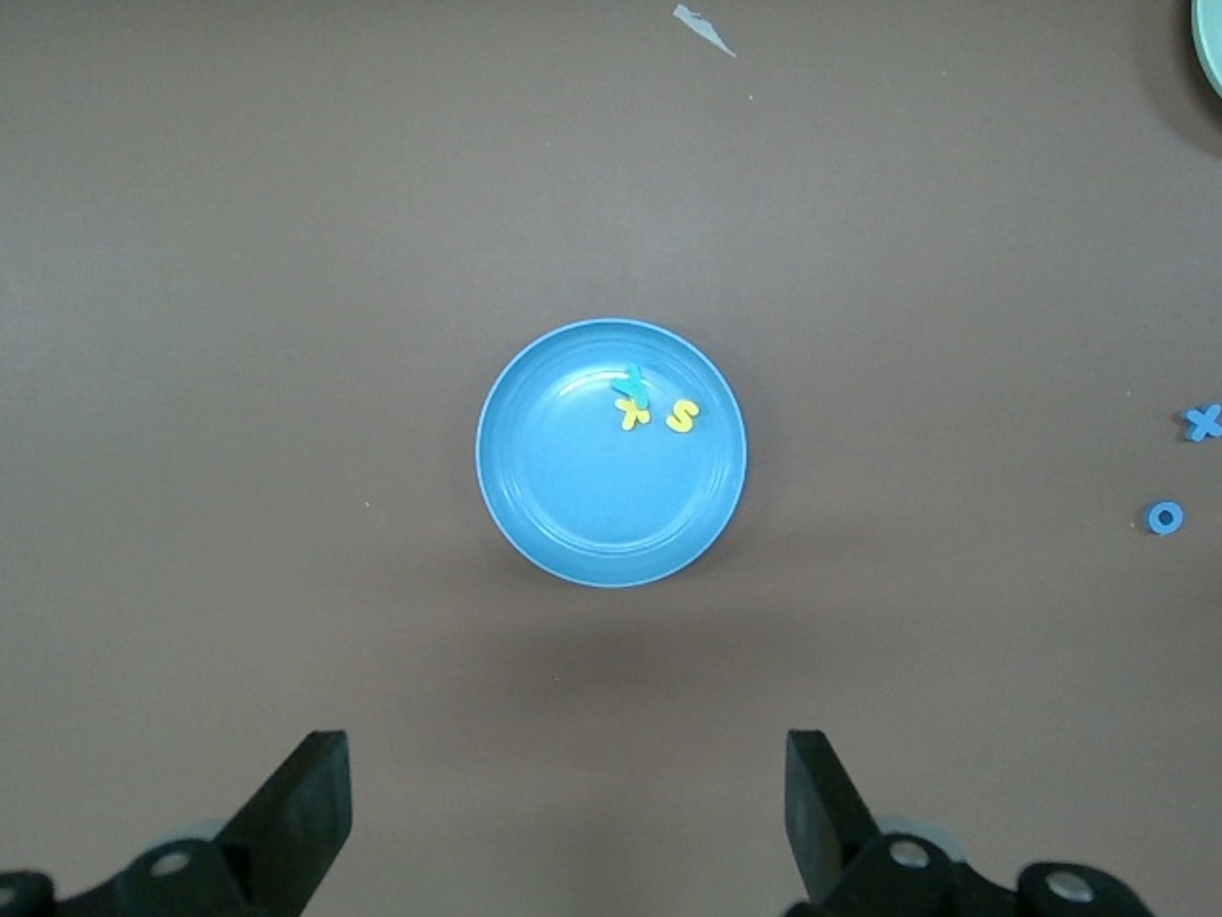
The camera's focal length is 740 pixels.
width of the blue plate seen at (608, 505) in scene ... 20 cm
